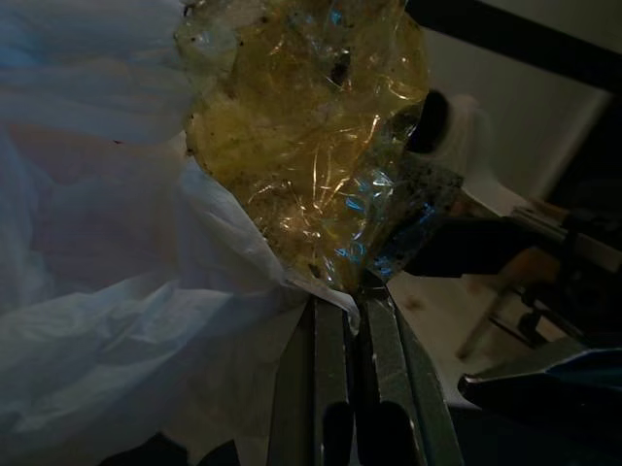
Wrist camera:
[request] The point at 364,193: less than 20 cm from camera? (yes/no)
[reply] yes
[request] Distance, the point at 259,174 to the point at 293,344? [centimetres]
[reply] They're about 4.9 cm apart.
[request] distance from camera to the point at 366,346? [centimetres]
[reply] Estimated at 7.7 cm.
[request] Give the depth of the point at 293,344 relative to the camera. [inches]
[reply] Roughly 3.2 in.
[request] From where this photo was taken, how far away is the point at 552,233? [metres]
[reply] The camera is 0.161 m from the point at 552,233.
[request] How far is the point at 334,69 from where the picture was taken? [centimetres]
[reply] Looks like 11.2 cm.
